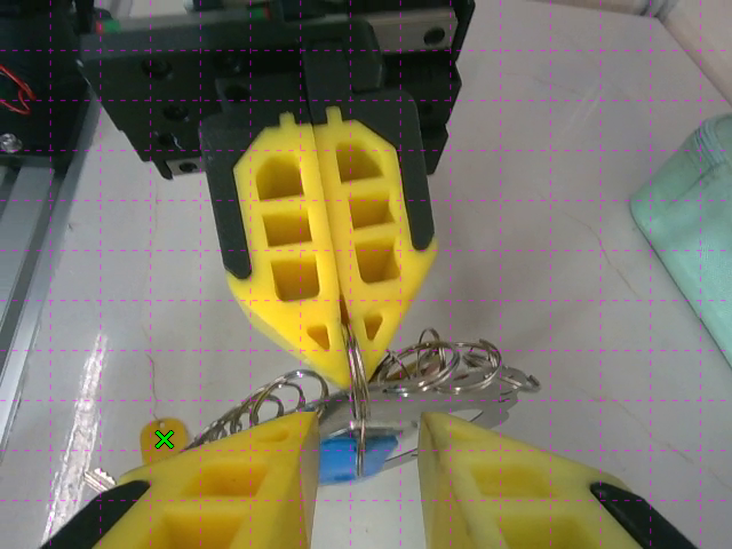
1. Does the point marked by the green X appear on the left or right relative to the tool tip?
left
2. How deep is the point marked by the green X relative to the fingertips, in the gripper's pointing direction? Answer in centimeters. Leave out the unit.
10.3
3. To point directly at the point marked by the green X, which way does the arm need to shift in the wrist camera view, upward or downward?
down
